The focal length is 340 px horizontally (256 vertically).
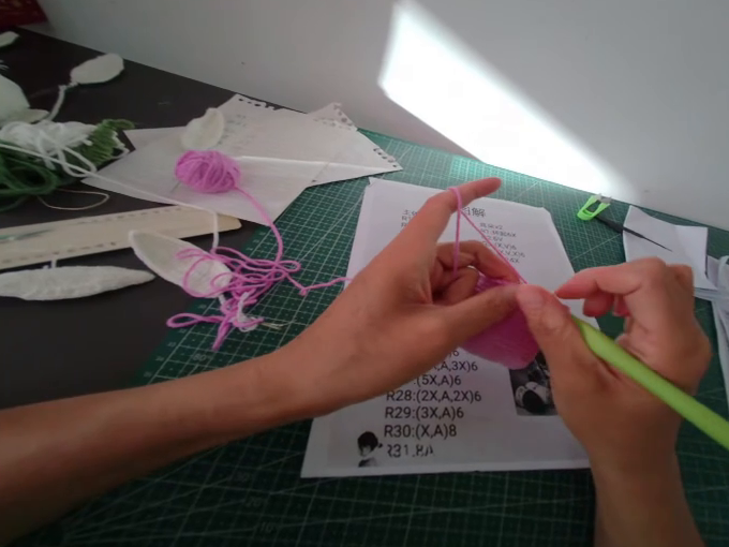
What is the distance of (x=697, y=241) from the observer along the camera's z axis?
1.087 feet

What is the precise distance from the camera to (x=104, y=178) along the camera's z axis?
10.98 inches

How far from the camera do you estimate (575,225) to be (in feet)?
1.12

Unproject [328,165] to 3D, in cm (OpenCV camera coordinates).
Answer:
(-3.5, -14.1, 33.3)

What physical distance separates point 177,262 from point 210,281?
31 mm

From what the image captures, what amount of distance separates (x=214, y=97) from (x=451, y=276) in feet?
1.22

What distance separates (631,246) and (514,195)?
0.495 feet

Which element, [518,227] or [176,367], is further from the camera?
[518,227]

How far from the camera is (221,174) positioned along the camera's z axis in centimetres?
27.0

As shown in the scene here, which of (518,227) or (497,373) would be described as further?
(518,227)

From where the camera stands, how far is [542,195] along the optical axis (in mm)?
365

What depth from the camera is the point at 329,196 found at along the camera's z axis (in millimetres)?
312

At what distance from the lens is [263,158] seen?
0.33 metres

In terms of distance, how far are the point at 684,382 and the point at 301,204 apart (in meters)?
0.29

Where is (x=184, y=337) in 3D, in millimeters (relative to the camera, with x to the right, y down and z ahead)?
(-98, 45, 227)

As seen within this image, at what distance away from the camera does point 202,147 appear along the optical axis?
12.69 inches

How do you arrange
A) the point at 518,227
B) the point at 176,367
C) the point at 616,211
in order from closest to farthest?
the point at 176,367 → the point at 518,227 → the point at 616,211

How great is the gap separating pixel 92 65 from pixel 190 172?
0.763 ft

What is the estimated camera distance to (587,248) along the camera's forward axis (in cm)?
32.2

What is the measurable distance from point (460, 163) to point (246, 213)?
250 mm

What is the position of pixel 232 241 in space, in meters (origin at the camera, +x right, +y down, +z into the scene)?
(-0.093, -0.033, 0.271)

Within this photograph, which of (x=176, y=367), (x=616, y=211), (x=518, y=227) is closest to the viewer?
(x=176, y=367)

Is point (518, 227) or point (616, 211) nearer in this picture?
point (518, 227)
